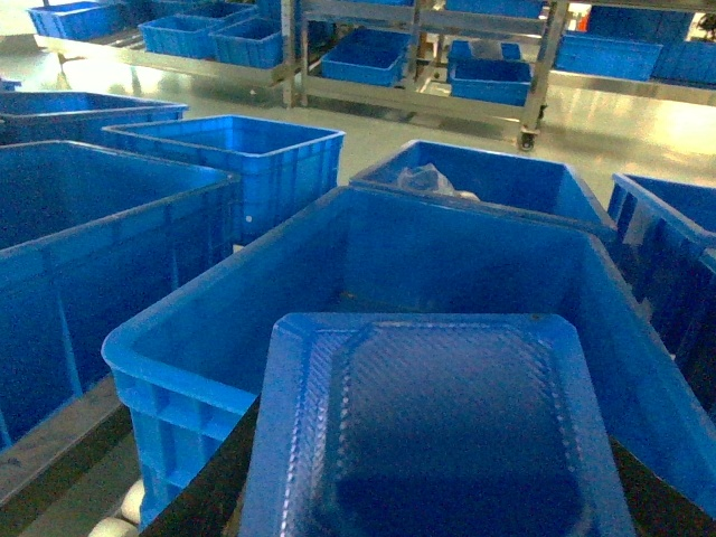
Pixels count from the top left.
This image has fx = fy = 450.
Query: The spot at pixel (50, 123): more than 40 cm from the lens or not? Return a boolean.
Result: true
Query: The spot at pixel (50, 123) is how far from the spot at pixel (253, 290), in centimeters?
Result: Around 73.8 cm, point to point.
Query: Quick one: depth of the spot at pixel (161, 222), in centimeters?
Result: Roughly 47.6 cm.
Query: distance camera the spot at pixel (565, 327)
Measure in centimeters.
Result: The depth is 7.2 cm.
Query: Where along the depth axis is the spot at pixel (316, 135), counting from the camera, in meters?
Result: Close to 1.077 m.
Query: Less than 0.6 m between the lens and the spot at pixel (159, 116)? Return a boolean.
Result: false
